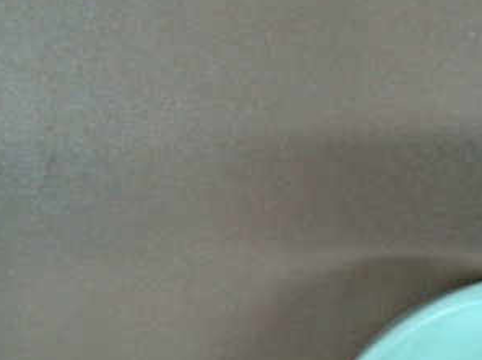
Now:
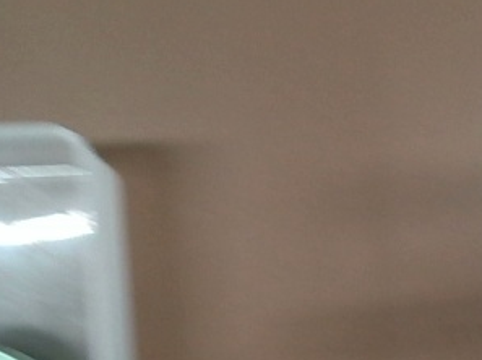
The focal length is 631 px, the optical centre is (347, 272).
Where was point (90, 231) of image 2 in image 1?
out of view
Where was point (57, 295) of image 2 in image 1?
out of view
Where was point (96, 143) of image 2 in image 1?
out of view
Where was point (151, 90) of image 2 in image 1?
out of view
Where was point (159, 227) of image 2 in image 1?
out of view
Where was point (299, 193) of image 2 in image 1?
out of view
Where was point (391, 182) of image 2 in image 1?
out of view
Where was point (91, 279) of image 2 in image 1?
out of view
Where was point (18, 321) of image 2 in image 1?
out of view
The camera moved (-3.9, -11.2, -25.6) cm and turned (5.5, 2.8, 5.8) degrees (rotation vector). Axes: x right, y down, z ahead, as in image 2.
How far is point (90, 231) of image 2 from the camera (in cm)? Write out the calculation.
Match in image 1: out of view, so can't triangulate
Estimated depth ≈ 37.9 cm
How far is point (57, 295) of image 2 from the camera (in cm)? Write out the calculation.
Match in image 1: out of view, so can't triangulate
Estimated depth ≈ 38.1 cm
